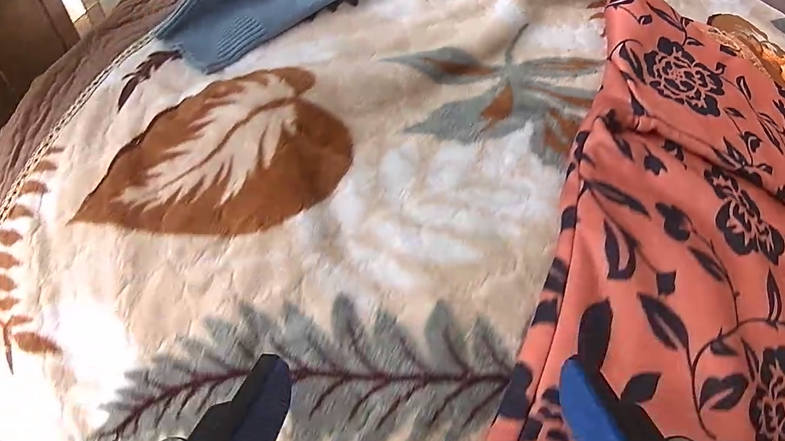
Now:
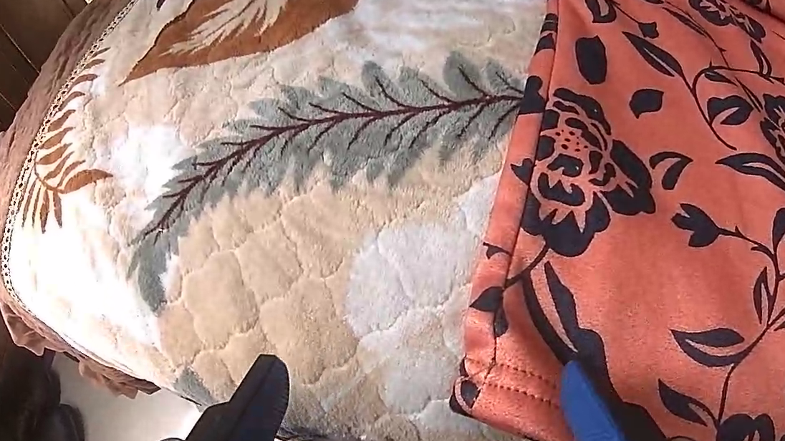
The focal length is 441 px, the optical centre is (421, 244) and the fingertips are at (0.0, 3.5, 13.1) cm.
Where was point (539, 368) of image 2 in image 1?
out of view
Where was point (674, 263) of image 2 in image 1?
out of view
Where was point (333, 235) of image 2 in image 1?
out of view
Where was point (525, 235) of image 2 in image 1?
out of view
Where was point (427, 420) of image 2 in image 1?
out of view
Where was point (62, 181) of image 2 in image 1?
[11, 326]
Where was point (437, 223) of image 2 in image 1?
out of view
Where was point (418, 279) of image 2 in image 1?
out of view
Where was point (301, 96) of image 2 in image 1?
[261, 326]
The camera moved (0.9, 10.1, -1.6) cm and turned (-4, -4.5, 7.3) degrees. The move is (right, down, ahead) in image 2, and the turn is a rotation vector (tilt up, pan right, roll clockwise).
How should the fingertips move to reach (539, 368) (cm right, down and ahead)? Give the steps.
In image 1: out of view, so can't triangulate
Depth by eye ≈ 13.1 cm
Right of the camera ≈ 3.7 cm
Down from the camera ≈ 3.9 cm
From the fingertips = (right, down, depth) − fingertips = (3.7, 3.9, 13.1) − (0.0, 3.5, 13.1) = (3.7, 0.4, 0.0) cm
Would closing now pinch that exact spot? maybe
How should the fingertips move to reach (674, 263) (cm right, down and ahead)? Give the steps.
In image 1: out of view, so can't triangulate
Depth by eye ≈ 14.5 cm
Right of the camera ≈ 9.4 cm
Down from the camera ≈ 0.7 cm
From the fingertips = (right, down, depth) − fingertips = (9.4, 0.7, 14.5) − (0.0, 3.5, 13.1) = (9.4, -2.8, 1.4) cm
Would closing now pinch that exact spot? no
